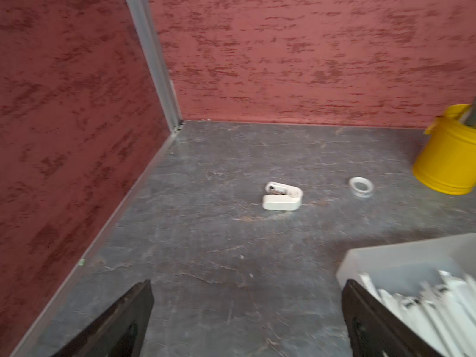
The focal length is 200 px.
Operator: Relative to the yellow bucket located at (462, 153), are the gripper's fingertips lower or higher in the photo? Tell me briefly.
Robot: The gripper's fingertips are lower in the photo.
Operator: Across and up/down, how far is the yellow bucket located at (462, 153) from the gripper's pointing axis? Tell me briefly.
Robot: You'd move 345 mm to the right and 23 mm down.
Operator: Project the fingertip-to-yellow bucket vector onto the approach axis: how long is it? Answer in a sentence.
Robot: In the gripper's forward direction, the gap from the tips to the yellow bucket measures 236 mm.
